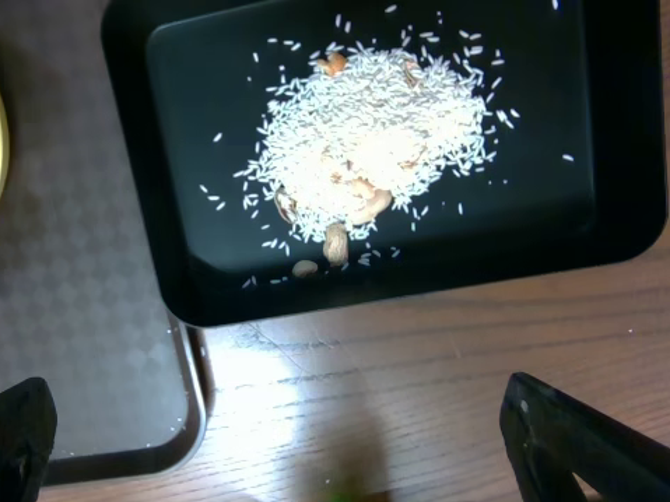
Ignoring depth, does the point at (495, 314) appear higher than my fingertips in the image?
yes
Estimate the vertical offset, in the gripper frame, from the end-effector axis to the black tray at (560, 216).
down: 23 millimetres
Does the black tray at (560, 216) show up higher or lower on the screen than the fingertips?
higher
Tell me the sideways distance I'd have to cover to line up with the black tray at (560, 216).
right: 174 millimetres
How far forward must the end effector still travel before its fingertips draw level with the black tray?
185 millimetres
